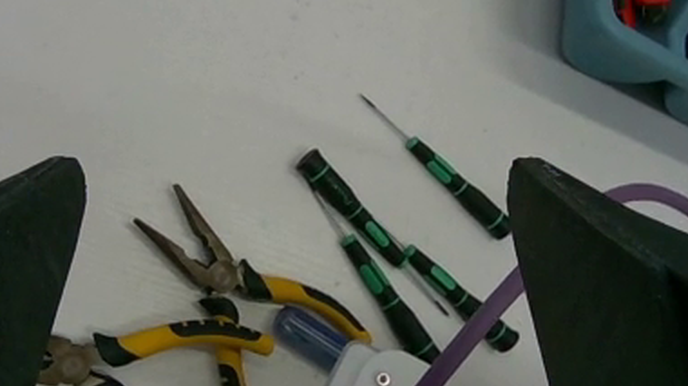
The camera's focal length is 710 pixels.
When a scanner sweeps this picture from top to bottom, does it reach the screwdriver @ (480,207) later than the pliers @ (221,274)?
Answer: No
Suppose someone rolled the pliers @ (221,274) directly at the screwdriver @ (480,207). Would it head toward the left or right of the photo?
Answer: Right
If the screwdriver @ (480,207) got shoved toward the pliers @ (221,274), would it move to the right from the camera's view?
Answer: No
